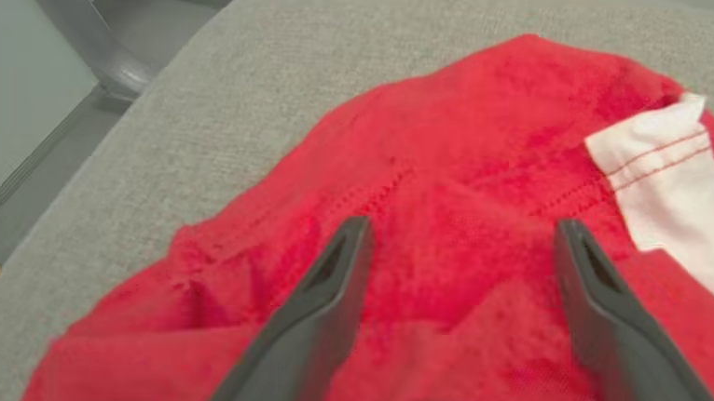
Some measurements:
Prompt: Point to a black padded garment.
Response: I don't see the black padded garment anywhere in the frame.

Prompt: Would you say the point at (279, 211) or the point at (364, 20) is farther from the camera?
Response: My answer is the point at (364, 20).

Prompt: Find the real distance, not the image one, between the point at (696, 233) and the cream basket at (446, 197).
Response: I can't spot any cream basket.

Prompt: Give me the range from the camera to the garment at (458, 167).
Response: It's roughly 12.7cm from the lens.

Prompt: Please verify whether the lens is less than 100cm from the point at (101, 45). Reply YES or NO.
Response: YES

